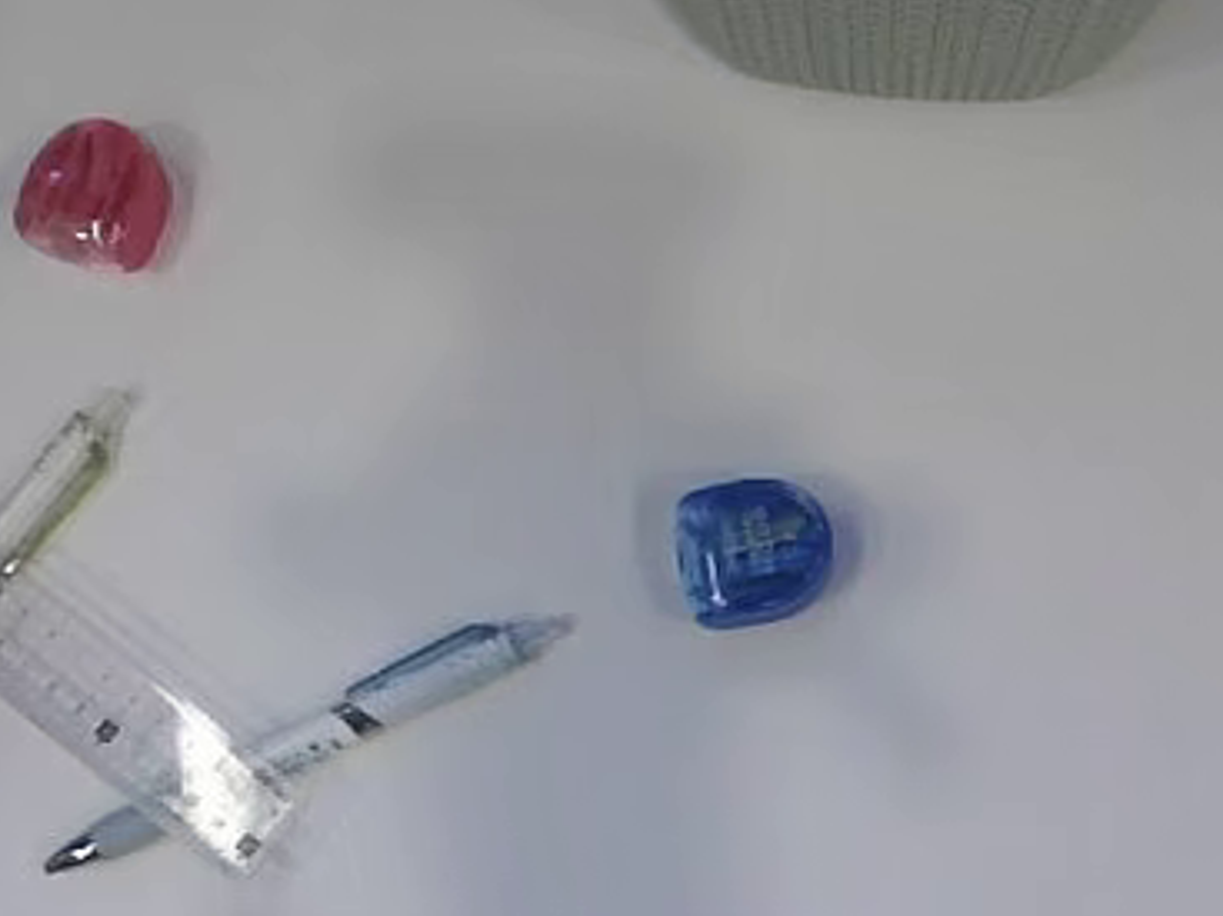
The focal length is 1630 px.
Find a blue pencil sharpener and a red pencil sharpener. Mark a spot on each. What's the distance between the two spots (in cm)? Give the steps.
Blue pencil sharpener: pixel (748, 551), depth ~ 42.1 cm
Red pencil sharpener: pixel (94, 188), depth ~ 46.1 cm
Gap across the image ~ 20.9 cm
Depth gap = 46.1 - 42.1 = 4.0 cm
Total distance = sqrt(gap across the image**2 + depth gap**2) = sqrt(20.9**2 + 4.0**2) = 21.3 cm
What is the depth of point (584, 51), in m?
0.47
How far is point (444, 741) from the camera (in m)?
0.44
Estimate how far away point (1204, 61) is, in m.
0.45
